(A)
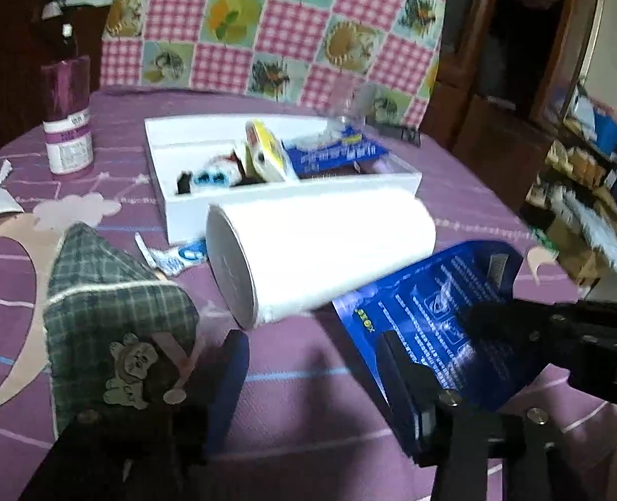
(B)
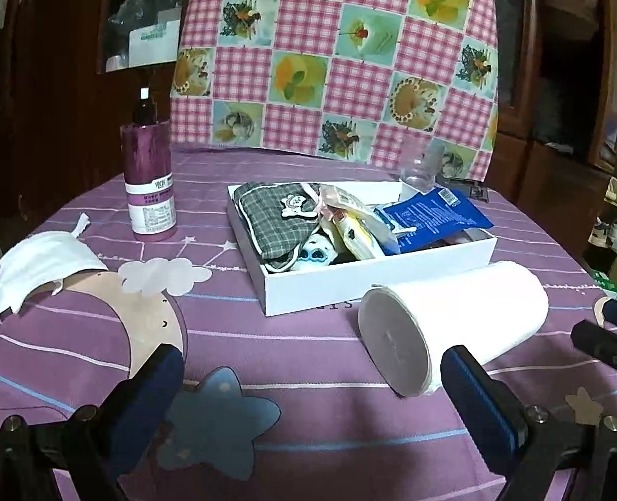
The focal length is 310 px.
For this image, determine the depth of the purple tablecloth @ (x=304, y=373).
Maybe 199 millimeters.

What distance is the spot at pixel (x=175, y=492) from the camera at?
The depth is 113 millimeters.

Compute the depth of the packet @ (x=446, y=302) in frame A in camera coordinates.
About 157 millimeters.

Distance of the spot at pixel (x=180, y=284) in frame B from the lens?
Its depth is about 265 millimeters.

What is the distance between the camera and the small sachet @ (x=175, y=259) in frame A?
It's about 201 millimeters away.

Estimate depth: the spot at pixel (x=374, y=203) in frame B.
Somewhere near 466 millimeters.

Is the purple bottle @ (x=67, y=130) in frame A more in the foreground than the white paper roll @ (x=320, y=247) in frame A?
no

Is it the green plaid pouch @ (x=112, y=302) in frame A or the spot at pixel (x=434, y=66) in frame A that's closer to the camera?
Looks like the green plaid pouch @ (x=112, y=302) in frame A.

